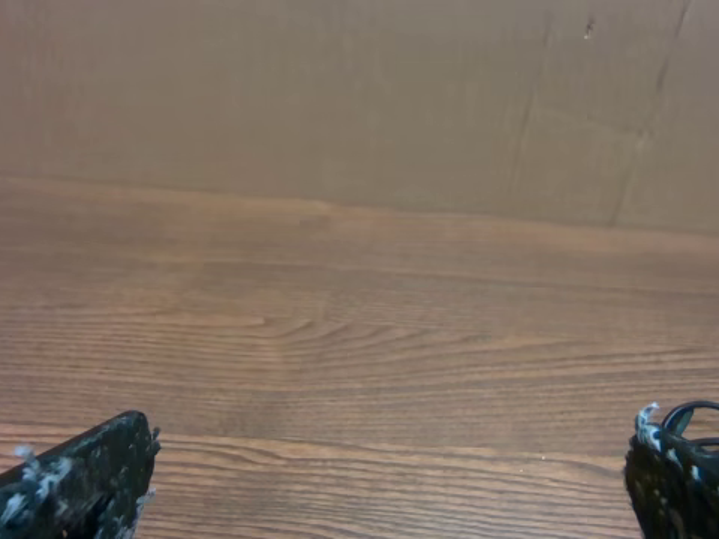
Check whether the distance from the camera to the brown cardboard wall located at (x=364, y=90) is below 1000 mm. Yep
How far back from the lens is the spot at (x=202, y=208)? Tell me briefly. Roughly 589 mm from the viewpoint.
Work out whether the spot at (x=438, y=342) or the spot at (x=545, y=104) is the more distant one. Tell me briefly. It's the spot at (x=545, y=104).
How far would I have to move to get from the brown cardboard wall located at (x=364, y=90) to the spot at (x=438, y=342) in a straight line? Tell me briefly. ~323 mm
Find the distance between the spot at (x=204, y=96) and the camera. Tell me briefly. I'd estimate 582 mm.
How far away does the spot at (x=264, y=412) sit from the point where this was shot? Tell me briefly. I'd estimate 322 mm.
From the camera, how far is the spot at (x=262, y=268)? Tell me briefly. The depth is 479 mm.
